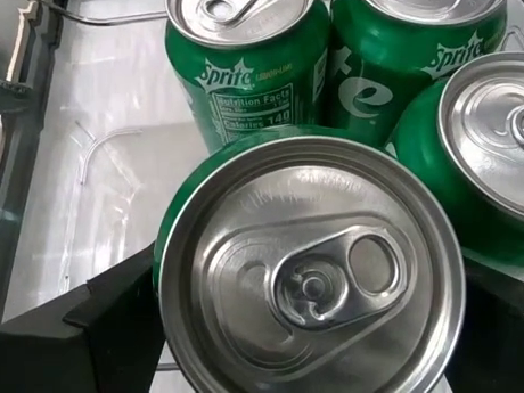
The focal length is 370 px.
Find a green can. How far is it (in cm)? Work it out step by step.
Position in the image: (247, 29)
Edge pixels: (173, 67), (325, 67)
Size in pixels = 325 - 173 = 152 px
Physical size ~ 5.4 cm
Distance = focal length * physical size / size in pixels = 370 * 5.4 / 152 = 13.1 cm
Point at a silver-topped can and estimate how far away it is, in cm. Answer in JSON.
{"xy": [521, 146], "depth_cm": 9.5}
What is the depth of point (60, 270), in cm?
22.8
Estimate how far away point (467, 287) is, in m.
0.076
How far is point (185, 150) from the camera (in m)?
0.259
